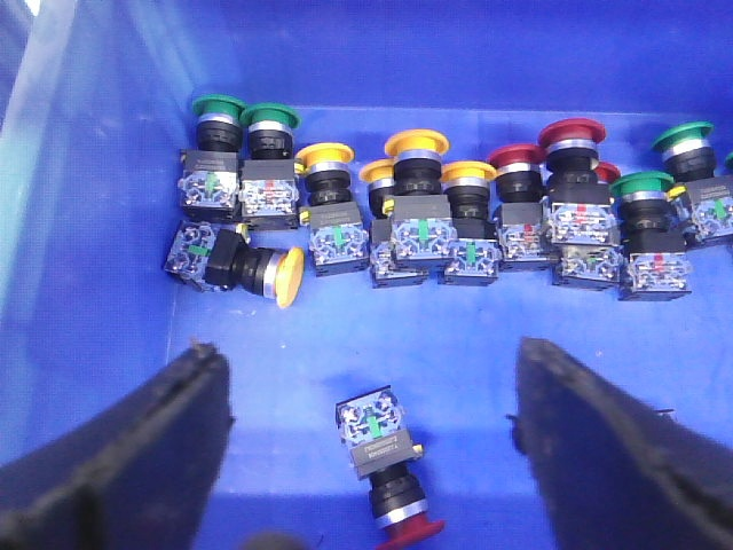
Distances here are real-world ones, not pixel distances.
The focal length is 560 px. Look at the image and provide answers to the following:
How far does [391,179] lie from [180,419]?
27.4cm

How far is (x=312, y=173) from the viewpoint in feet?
1.15

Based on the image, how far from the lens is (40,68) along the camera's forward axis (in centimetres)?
21.9

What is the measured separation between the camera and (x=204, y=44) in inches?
13.27

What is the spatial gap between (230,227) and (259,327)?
0.06m

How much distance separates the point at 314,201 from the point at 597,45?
7.61 inches

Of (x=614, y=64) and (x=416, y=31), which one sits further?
(x=614, y=64)

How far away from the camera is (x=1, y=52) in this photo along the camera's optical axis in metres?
0.27

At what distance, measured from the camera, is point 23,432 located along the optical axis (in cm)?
20.0

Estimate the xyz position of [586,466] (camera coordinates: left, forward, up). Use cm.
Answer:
(-3.4, 8.8, -3.4)

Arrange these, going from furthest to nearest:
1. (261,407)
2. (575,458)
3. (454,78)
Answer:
1. (454,78)
2. (261,407)
3. (575,458)

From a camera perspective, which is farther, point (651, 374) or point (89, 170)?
point (651, 374)

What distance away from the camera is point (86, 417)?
245 millimetres

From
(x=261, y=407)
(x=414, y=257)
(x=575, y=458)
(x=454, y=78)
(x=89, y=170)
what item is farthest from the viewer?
(x=454, y=78)

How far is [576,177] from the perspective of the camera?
0.33m

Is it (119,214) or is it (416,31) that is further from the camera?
(416,31)

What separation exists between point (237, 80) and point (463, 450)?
0.887 feet

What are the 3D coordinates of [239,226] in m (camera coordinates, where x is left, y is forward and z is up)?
(0.077, 0.339, 0.014)

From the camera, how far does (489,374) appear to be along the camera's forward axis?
34.4 centimetres

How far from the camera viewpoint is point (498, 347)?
0.35m

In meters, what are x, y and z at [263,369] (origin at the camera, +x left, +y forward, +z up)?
(0.063, 0.341, -0.073)

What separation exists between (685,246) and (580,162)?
0.08 m

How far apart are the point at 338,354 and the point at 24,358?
18.0cm
